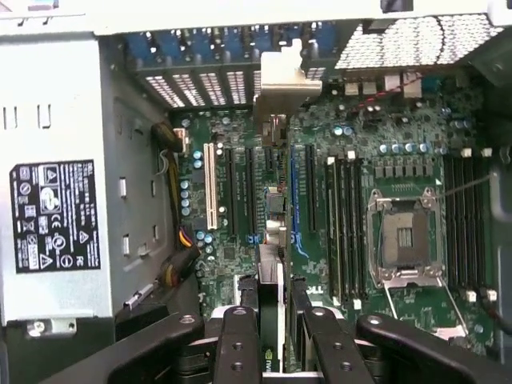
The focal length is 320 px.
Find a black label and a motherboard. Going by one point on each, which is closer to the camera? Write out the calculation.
Black label: pixel (54, 215), depth ≈ 18.1 cm
Motherboard: pixel (400, 143), depth ≈ 32.2 cm
Comparison: 18.1 < 32.2
Closer to the camera: black label
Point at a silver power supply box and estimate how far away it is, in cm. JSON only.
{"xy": [47, 104], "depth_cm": 18.1}
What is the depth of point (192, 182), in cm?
32.2
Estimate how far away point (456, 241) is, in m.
0.321
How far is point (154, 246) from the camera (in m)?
0.262
